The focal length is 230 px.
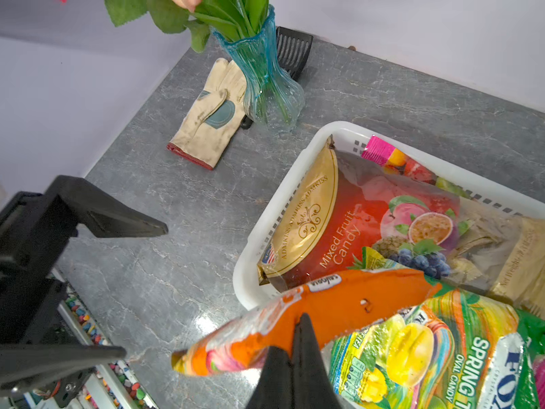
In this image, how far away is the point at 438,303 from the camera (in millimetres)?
182

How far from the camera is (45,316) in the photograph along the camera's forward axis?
18.8 cm

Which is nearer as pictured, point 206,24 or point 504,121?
point 206,24

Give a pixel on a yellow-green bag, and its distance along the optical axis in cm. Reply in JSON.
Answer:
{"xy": [421, 353], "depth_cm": 18.0}

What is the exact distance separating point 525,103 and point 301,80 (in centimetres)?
38.1

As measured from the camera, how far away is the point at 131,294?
1.471 ft

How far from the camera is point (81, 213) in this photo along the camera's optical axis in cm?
19.7

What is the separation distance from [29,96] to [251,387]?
25.86 inches

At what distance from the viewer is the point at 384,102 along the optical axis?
41.1 centimetres

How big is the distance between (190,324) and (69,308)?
0.265 m

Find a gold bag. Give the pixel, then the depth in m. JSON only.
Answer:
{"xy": [308, 218], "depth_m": 0.268}

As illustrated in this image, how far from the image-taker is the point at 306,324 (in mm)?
87

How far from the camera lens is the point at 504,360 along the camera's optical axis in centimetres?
16.3

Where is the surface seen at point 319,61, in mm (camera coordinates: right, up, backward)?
(102, 287, -480)

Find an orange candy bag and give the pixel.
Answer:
(333, 304)

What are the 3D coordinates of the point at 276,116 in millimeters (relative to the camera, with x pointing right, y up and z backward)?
(8, 143, -398)

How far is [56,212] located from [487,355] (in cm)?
34.4

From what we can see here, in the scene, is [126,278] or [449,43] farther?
[126,278]

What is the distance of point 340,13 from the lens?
1.411ft

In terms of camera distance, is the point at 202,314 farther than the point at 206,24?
Yes
